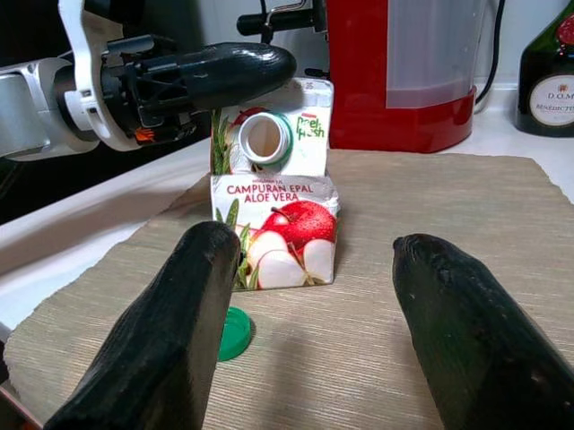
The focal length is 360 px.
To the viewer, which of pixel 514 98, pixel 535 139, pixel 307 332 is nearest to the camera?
pixel 307 332

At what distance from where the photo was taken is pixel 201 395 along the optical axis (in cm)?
6.9

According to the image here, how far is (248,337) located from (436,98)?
0.33 meters

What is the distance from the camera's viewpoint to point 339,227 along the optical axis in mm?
276

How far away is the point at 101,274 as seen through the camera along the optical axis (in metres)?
0.26

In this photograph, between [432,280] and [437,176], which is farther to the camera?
[437,176]

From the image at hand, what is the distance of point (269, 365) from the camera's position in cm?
17.1

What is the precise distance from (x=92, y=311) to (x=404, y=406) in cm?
18.6

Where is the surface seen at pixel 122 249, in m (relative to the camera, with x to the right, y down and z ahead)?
(-0.129, 0.030, 0.288)

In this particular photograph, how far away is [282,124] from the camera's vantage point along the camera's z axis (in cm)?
19.6

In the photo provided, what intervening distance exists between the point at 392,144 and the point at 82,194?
0.36 meters

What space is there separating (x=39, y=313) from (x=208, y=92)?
0.18 m

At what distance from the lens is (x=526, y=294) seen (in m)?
0.19

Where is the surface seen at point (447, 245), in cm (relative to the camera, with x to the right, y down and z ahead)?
(3.9, 0.8, 8.6)

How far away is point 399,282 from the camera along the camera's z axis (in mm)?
101

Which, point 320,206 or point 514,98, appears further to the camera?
point 514,98

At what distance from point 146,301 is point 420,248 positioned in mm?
63

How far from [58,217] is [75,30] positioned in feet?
0.75

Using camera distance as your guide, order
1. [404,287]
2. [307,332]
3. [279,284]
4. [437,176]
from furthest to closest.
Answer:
[437,176], [279,284], [307,332], [404,287]

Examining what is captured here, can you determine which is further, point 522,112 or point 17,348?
point 522,112

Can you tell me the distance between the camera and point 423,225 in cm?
26.6

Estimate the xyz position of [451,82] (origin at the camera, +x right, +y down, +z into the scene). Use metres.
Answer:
(0.178, -0.138, 0.385)

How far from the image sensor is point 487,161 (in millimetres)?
364
